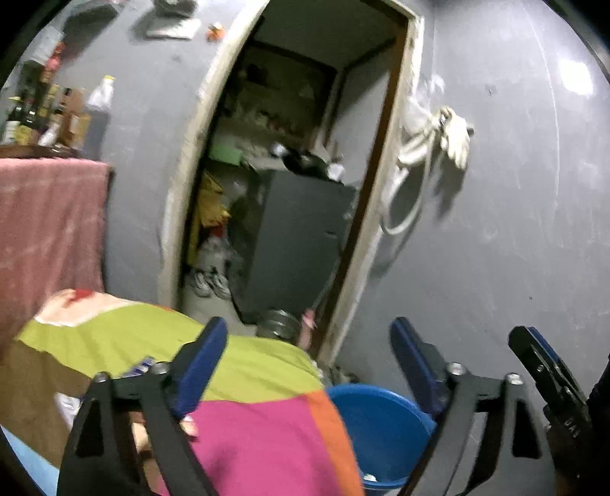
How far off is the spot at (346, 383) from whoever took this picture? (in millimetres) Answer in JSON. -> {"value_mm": 926}
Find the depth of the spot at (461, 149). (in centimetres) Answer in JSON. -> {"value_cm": 57.3}
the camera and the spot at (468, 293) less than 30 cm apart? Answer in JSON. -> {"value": false}
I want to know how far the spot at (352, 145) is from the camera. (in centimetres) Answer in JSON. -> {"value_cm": 140.5}
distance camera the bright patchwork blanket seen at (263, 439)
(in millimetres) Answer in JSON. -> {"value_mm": 187}
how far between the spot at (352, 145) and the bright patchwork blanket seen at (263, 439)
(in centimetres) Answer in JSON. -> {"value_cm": 157.0}
